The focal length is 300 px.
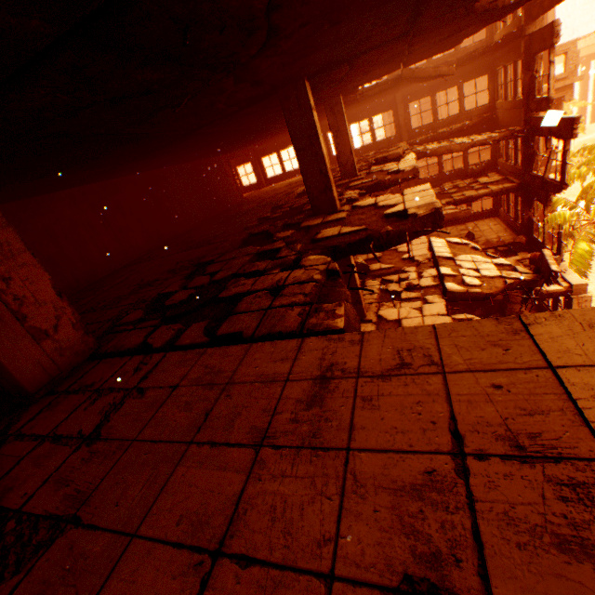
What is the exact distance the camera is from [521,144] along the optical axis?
13453 millimetres

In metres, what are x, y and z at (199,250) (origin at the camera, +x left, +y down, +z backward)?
(2.73, -1.31, -8.28)

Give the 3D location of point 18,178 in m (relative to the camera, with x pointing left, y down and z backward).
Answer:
(5.08, -2.16, -5.41)

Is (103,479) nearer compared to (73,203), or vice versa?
(103,479)

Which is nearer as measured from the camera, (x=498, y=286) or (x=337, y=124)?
(x=498, y=286)

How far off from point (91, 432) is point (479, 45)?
22.5 m

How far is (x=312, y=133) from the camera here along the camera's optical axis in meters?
6.21

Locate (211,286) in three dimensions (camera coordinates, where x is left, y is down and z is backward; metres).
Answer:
(1.46, -0.18, -5.06)

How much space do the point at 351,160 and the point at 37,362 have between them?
34.7 feet

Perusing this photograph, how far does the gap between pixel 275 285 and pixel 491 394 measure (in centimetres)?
286

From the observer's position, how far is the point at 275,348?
2.76 meters

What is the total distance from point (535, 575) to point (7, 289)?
4762 millimetres

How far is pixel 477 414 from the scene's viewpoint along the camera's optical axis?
1590 millimetres

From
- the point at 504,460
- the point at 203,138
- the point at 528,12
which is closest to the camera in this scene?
the point at 504,460

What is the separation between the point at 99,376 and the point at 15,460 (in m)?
1.03

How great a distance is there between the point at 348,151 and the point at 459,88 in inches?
448

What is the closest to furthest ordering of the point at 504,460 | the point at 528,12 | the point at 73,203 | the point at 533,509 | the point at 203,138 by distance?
the point at 533,509 < the point at 504,460 < the point at 203,138 < the point at 73,203 < the point at 528,12

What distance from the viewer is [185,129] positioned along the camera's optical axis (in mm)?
6609

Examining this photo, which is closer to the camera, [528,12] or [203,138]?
[203,138]

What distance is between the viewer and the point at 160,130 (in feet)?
19.1

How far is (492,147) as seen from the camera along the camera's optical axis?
57.7 feet

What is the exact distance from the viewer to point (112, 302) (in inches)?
245

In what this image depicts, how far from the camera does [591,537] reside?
106cm
